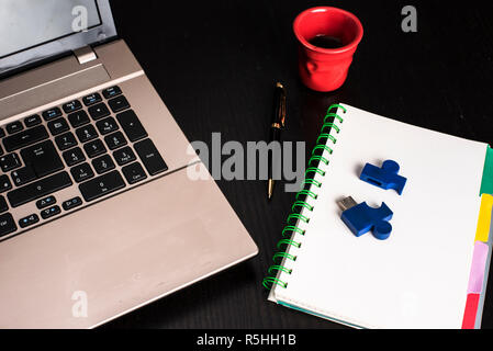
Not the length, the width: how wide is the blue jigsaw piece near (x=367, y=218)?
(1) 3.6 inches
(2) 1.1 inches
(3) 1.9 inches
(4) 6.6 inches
(2) 1.1 inches
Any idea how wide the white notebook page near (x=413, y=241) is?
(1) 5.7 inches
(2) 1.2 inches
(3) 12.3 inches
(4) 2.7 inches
(1) 5.7 inches
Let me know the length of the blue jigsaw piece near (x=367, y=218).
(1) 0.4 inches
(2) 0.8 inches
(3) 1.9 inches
(3) 1.9 inches
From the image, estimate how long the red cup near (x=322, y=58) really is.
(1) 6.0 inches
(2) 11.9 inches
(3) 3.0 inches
(3) 3.0 inches
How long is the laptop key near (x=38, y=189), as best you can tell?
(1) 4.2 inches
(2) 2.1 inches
(2) 2.1 inches
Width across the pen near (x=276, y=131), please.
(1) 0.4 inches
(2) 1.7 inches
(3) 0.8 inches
(1) 0.4 inches
